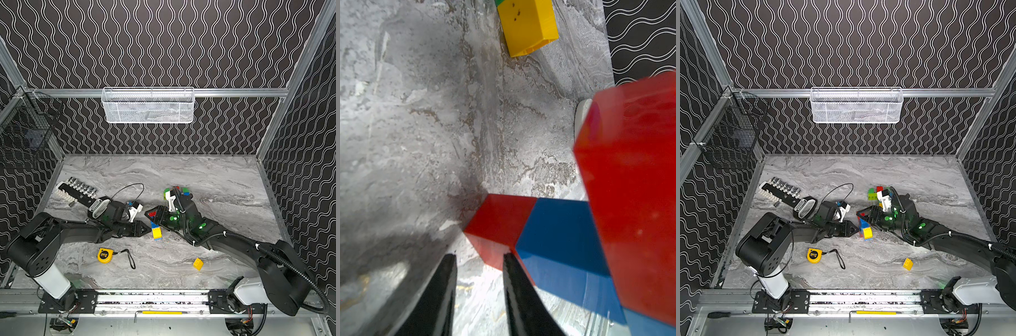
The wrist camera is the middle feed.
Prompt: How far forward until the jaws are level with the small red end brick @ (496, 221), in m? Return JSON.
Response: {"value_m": 0.020}

